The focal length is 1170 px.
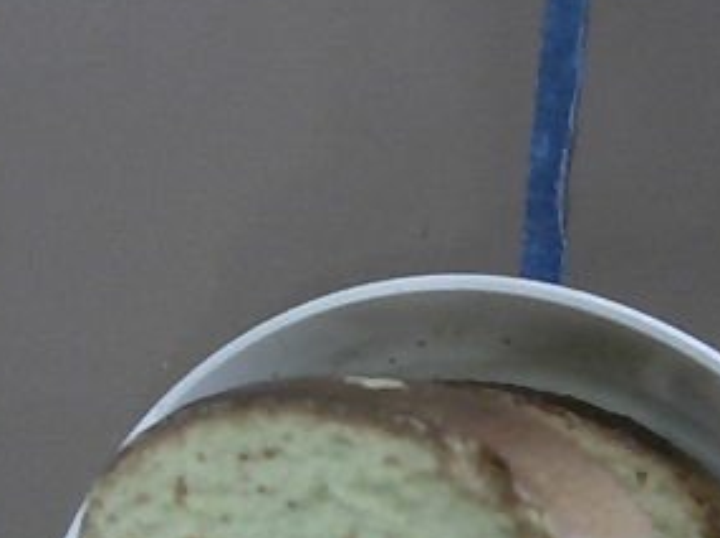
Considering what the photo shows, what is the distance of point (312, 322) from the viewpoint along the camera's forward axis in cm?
23.2

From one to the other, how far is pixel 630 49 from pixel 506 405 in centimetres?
10.4

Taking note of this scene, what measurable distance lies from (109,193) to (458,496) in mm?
179

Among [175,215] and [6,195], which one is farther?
[6,195]

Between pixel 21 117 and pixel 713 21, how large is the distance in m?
0.185

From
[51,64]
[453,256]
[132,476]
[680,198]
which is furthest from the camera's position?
[51,64]

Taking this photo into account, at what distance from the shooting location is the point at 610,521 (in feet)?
0.478

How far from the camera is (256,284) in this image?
274 mm

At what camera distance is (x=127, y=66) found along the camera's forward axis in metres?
0.304

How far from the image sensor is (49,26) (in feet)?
1.052

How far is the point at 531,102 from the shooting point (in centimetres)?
24.4

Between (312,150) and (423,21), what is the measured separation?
0.039 m

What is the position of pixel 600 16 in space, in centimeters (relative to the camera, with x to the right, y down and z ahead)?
(5.0, -5.2, 23.9)

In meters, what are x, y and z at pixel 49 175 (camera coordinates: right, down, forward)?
(-0.079, -0.024, 0.313)

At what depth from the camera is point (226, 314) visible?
278 millimetres

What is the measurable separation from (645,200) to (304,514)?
0.347 feet

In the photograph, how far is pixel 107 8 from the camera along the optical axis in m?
0.311

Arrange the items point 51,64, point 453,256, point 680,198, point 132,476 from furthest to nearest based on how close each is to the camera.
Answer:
point 51,64, point 453,256, point 680,198, point 132,476

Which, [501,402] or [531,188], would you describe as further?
[531,188]

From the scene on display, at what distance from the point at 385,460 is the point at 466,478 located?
0.039ft

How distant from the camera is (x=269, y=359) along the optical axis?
0.239 metres

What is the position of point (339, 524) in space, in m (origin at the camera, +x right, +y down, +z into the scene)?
(-0.003, 0.034, 0.155)
